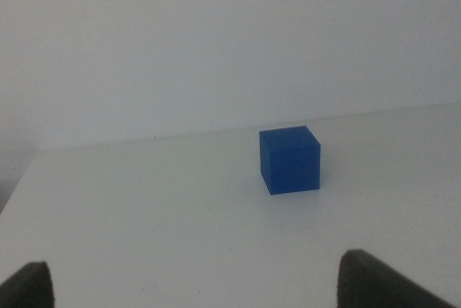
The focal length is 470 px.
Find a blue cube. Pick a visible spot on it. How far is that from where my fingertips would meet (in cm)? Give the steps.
Where the fingertips would meet: pixel (203, 286), depth ≈ 11.9 cm
Blue cube: pixel (289, 144), depth ≈ 47.2 cm
Ahead = object depth − fingertip depth = 47.2 − 11.9 = 35.3 cm
Right of the fingertips ≈ 9.7 cm
Down from the fingertips ≈ -5.7 cm
Straight-line distance = √(ahead² + right² + down²) = √(35.3² + 9.7² + (-5.7)²) = 37.0 cm
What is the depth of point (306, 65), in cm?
61.4
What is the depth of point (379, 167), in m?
0.52
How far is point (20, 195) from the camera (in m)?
0.57
